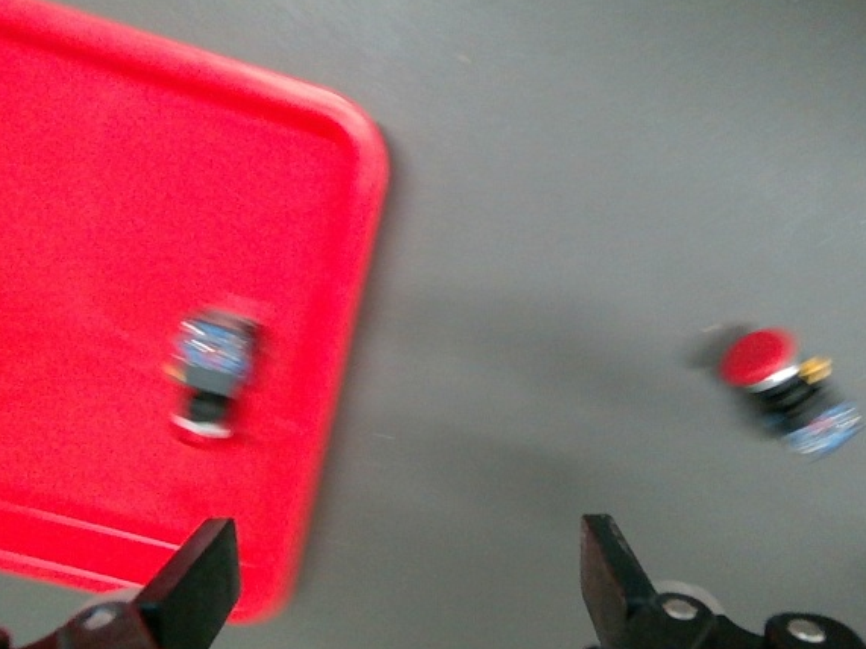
The dark button at (x=214, y=369) lands on which side, left or right, if the image is flipped side-to-side?
right
Hauling the red-capped button at (x=786, y=388) over to the dark button at (x=214, y=369), which side of the red-capped button at (x=786, y=388) is the trailing side, left or right?
right
